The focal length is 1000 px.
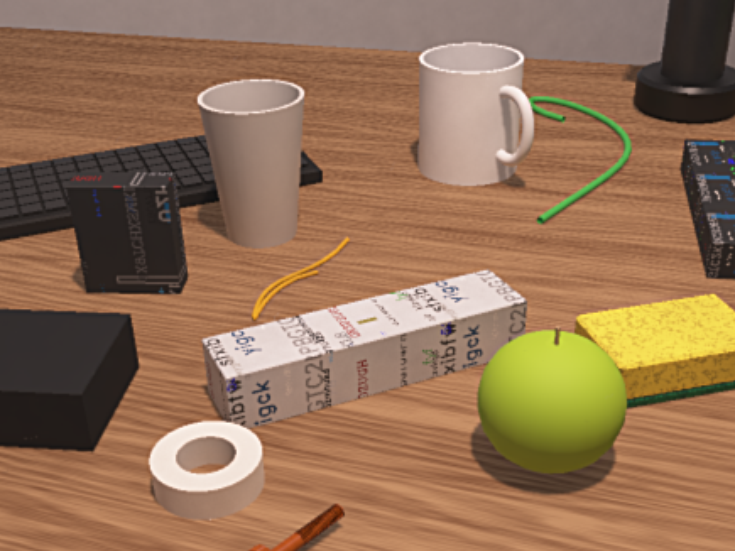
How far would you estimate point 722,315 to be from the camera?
0.61 m

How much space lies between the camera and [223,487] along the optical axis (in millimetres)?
494

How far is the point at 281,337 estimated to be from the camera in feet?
1.91

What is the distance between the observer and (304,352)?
56.8 cm

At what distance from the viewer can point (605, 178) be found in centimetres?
86.7

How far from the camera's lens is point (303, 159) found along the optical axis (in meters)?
0.89

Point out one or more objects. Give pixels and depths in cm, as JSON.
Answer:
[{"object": "cup", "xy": [255, 158], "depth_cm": 73.1}]

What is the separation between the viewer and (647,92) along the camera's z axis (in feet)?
3.28

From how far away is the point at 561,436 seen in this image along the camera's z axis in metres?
0.49

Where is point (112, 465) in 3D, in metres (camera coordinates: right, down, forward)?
(-0.141, 0.105, 0.541)

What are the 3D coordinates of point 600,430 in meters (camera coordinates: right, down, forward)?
(0.116, 0.077, 0.495)
